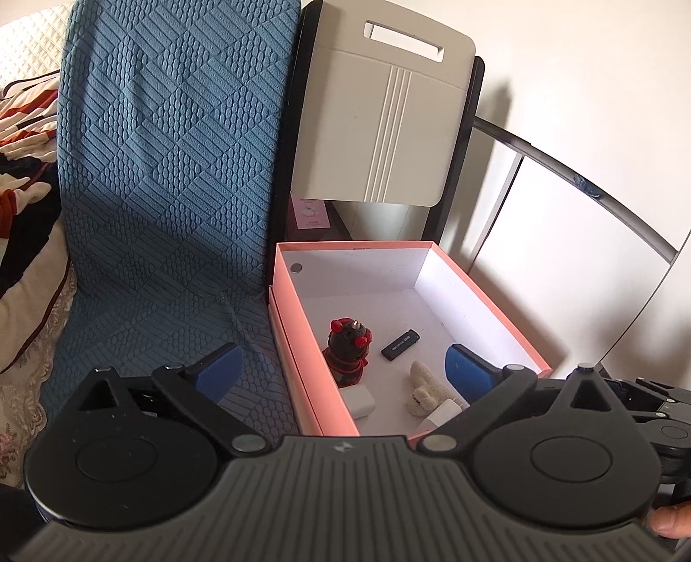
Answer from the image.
The pink box at (x=297, y=345) lies at roughly 412 mm from the camera.
The scene depth at pixel (x=406, y=391) is 467 mm.
The distance from the white charger cube at (x=357, y=400) to the pink box at (x=297, y=345) is 108 mm.
A string stretched from the blue quilted cover at (x=164, y=173) to the white fuzzy toy at (x=425, y=386) would measure 492 mm.
The actual distance between pixel (x=257, y=224) and the black USB stick at (x=400, y=345) is close to 299 mm.
Depth comparison of the white fuzzy toy at (x=425, y=386) and the black USB stick at (x=400, y=345): the farther is the black USB stick.
The photo places the white charger cube at (x=357, y=400) at a depth of 413 mm.
Of the two, the blue quilted cover at (x=164, y=173) and pixel (x=257, y=224), the one nearest the camera is the blue quilted cover at (x=164, y=173).
